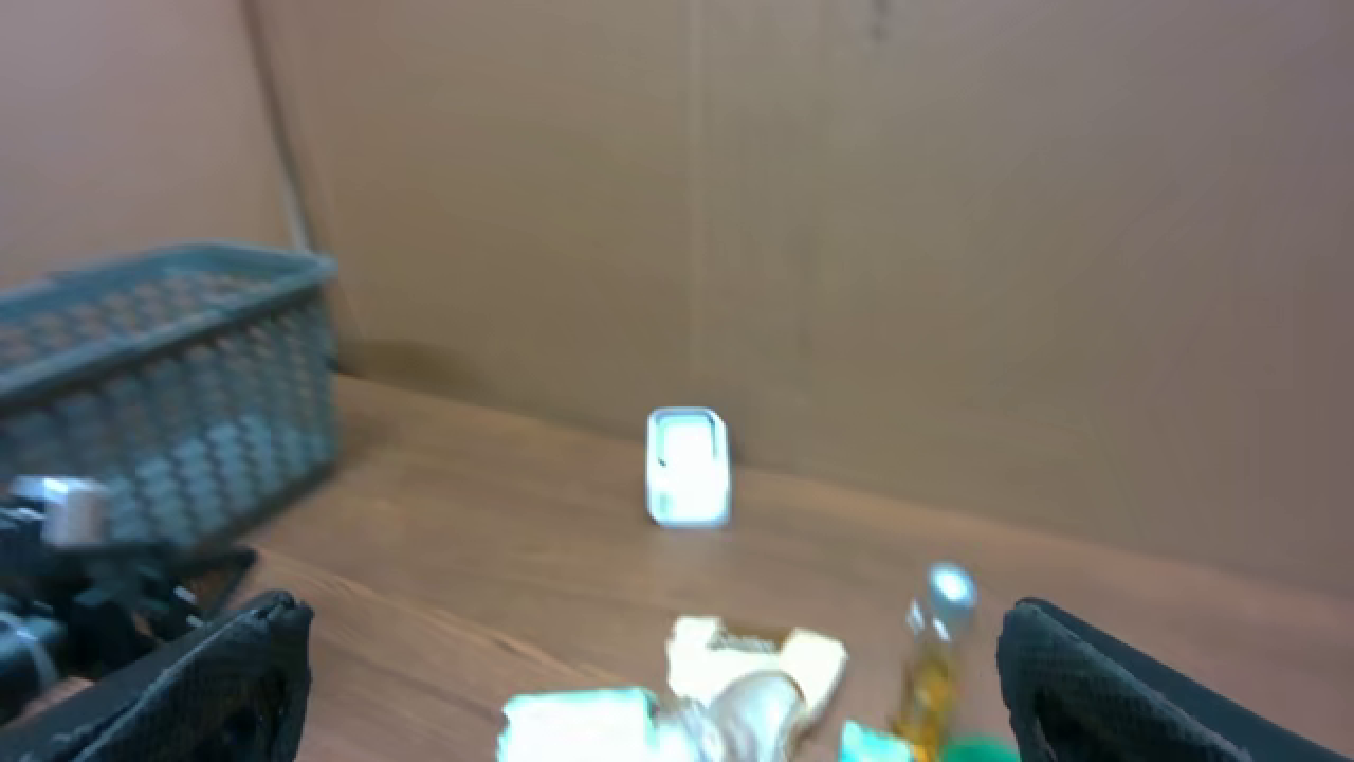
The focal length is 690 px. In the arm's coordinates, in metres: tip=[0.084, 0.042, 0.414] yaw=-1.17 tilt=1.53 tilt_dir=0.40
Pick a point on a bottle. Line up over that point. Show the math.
Bottle: pixel (942, 610)
Spot straight below the gripper: below the image
Offset right in the image ~ 0.182 m
Offset up in the image ~ 0.286 m
Image right, in the arm's axes = (cos(yaw), sin(yaw)) = (cos(-1.17), sin(-1.17)) = (0.390, -0.921)
Image up, in the arm's axes = (-sin(yaw), cos(yaw)) = (0.921, 0.390)
Move = offset right * image right + offset up * image up = 0.182 * (0.390, -0.921) + 0.286 * (0.921, 0.390) = (0.334, -0.056) m
Goal = tip + move = (0.084, 0.042) + (0.334, -0.056) = (0.418, -0.014) m
Length of the move = sqrt(0.334**2 + (-0.056)**2) = 0.339 m
Lined up already (within 0.02 m)? 0.339 >= 0.02, so no
